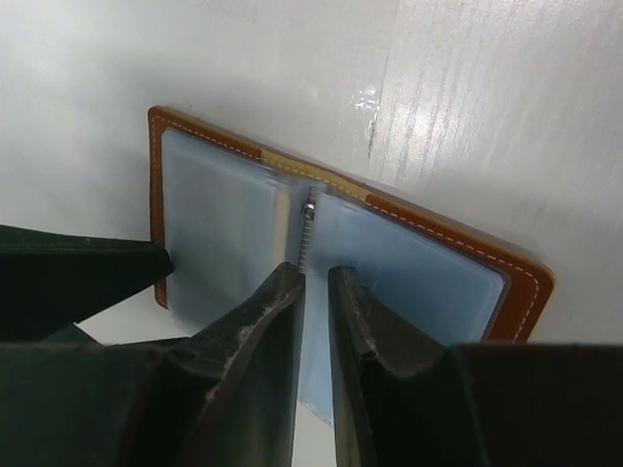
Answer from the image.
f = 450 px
[request] Say the depth of point (x=249, y=180). Roughly is fine.
[reply] About 153 mm.
[request] I'd like the distance from the camera to point (x=328, y=51). Roughly is fine.
[reply] That's 129 mm.
[request] Which has more distance from the camera: point (x=459, y=43) or point (x=66, y=104)?
[reply] I think point (x=66, y=104).
[request] Which is more close to camera, point (x=15, y=183) or point (x=387, y=133)?
[reply] Point (x=387, y=133).
[request] Along the viewing direction, how far away is point (x=537, y=125)? Roughly is fine.
[reply] It's about 108 mm away.
